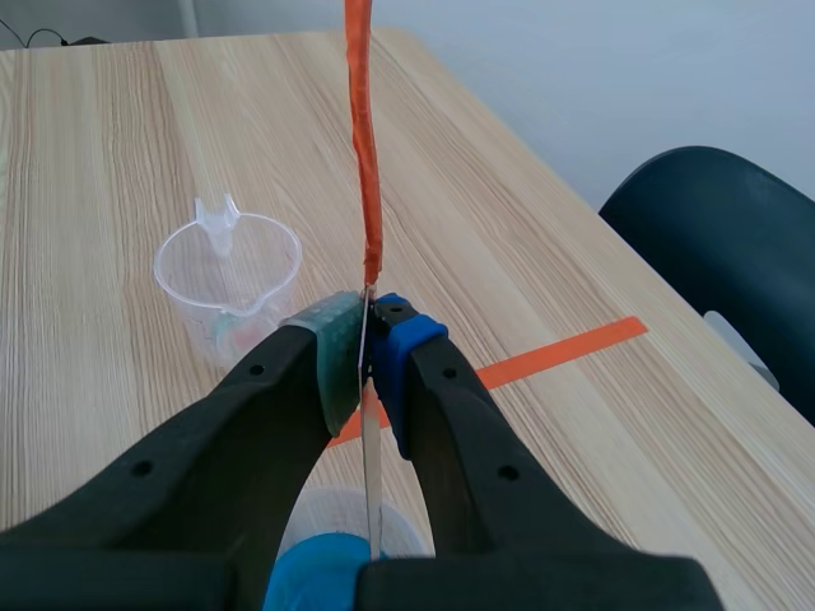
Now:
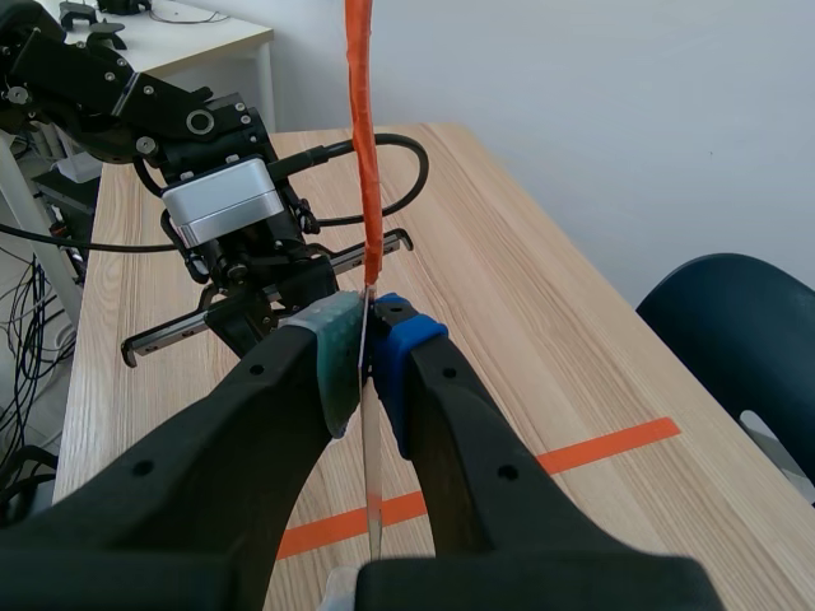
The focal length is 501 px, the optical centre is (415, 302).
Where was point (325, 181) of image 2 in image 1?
[253, 89]
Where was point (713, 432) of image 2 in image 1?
[681, 329]
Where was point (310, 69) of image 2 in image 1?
out of view
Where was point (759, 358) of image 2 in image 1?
[725, 254]
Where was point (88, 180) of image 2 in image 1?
out of view
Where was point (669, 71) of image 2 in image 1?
out of view
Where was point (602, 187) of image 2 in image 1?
[558, 101]
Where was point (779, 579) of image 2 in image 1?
[750, 468]
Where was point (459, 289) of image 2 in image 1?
[406, 196]
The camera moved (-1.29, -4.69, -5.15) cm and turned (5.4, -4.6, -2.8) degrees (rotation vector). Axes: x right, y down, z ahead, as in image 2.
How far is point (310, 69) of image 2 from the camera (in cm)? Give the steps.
Same point in image 1: out of view, so can't triangulate
Depth by eye ≈ 118.7 cm
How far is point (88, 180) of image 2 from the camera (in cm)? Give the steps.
Same point in image 1: out of view, so can't triangulate
Depth by eye ≈ 113.0 cm
